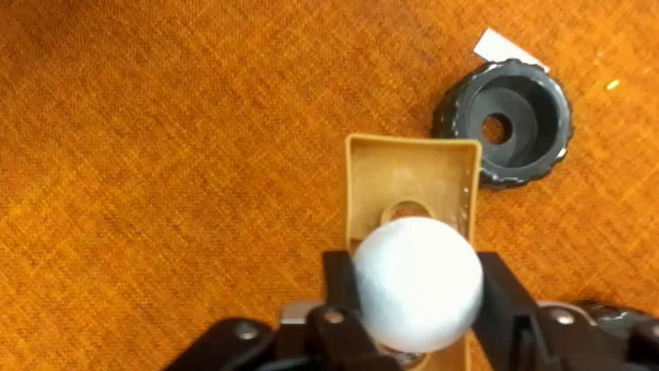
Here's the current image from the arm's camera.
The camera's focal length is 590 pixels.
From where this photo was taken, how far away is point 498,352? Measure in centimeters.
Approximately 14.9 centimeters
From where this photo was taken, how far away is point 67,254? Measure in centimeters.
Approximately 28.6 centimeters
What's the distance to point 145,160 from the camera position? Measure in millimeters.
Approximately 293 millimeters
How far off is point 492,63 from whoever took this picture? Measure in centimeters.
Approximately 28.2 centimeters
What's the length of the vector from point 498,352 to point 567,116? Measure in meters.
Approximately 0.167 meters
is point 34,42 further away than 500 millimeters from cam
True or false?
False
